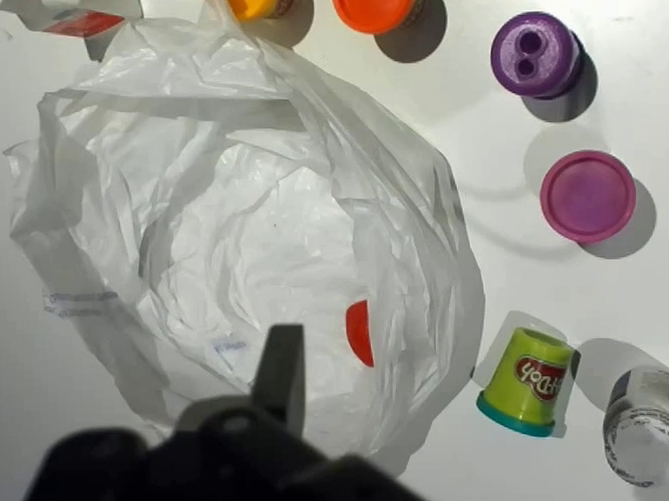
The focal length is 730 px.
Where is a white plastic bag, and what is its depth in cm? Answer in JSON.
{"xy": [239, 202], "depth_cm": 55.1}
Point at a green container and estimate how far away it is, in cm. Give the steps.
Pixel: (519, 397)
Endpoints: (509, 428), (545, 335)
Size in the image = sqrt((545 - 509)**2 + (428 - 335)**2) = 100 px
True size ~ 6.1 cm
Depth = focal length * true size / size in the image = 730 * 6.1 / 100 = 44.5 cm
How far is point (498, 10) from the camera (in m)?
0.462
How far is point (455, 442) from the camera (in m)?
0.525
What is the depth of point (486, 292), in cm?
49.7
